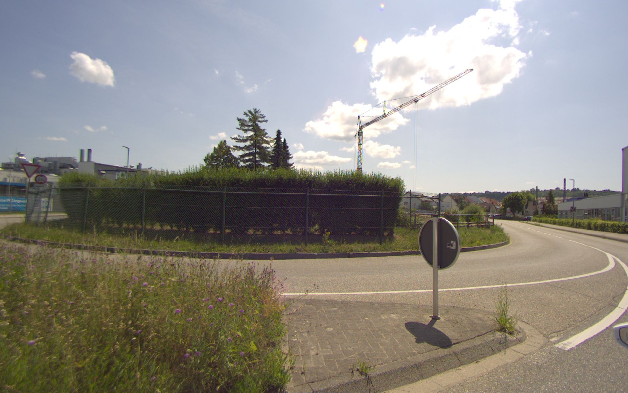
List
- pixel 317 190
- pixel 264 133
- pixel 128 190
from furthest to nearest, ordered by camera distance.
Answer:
pixel 264 133
pixel 128 190
pixel 317 190

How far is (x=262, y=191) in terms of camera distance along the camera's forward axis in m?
12.5

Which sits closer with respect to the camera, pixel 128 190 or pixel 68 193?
pixel 128 190

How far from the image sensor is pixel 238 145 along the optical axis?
60850 mm

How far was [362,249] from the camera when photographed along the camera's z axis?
10.7 metres

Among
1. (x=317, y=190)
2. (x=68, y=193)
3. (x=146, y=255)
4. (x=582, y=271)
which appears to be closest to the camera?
(x=582, y=271)

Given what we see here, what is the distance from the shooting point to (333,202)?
1301 centimetres

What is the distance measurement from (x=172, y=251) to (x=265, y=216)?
12.3 ft

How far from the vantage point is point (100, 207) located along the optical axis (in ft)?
46.5

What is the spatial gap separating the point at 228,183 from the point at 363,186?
5.41 metres

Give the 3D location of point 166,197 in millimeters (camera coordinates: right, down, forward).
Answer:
(-5996, -41, 12898)

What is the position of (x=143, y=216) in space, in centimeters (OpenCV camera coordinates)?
(-714, 69, 1331)

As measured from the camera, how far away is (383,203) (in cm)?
1402

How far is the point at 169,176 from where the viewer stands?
41.6 feet

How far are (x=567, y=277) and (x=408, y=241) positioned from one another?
570 cm

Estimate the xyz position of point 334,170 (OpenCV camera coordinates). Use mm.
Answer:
(714, -1091, 12926)

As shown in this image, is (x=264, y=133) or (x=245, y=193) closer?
(x=245, y=193)

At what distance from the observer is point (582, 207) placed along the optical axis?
51334 mm

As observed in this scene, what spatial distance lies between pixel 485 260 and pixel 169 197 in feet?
37.7

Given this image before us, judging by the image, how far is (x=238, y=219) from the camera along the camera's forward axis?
12.6m

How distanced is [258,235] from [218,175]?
2.77 m

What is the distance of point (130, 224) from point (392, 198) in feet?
36.1

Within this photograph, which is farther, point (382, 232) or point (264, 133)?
point (264, 133)
